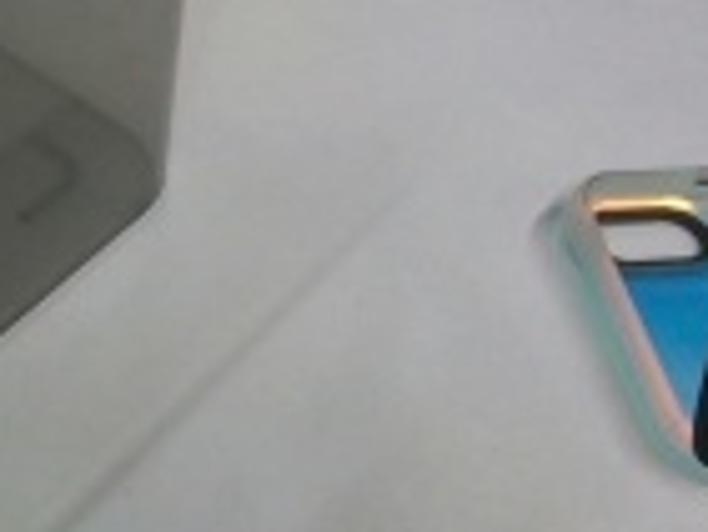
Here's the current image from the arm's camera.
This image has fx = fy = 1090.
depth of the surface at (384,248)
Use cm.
Estimated at 26.2 cm.
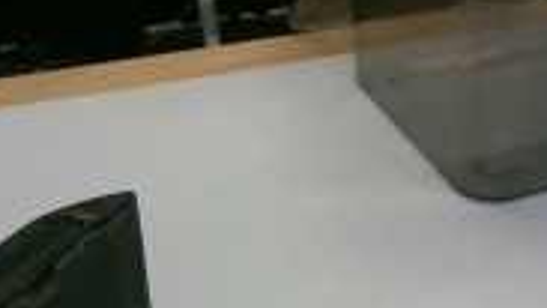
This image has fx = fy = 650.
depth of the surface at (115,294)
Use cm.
Estimated at 8.7 cm.
